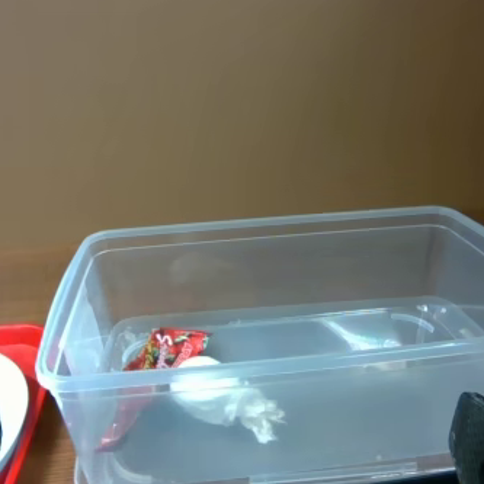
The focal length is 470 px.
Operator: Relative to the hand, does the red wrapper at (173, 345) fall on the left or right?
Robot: left
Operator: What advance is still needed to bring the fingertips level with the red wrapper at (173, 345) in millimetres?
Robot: 247
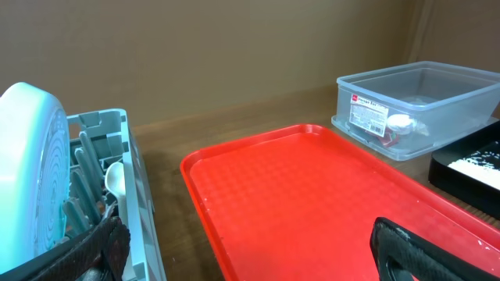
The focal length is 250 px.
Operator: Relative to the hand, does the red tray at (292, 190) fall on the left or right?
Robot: right
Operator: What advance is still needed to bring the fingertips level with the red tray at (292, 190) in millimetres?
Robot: 230
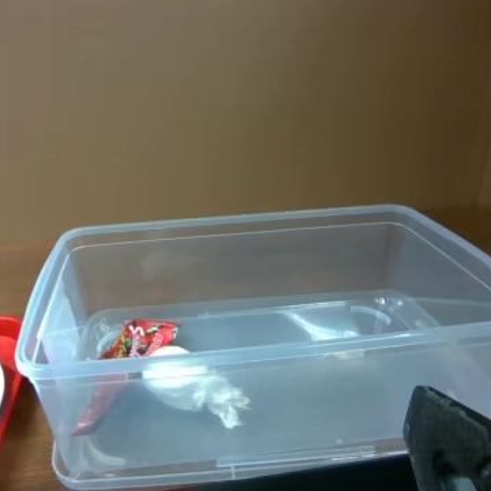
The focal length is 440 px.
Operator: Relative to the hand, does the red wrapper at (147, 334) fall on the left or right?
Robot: left
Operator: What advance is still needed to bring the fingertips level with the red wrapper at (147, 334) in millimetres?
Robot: 249
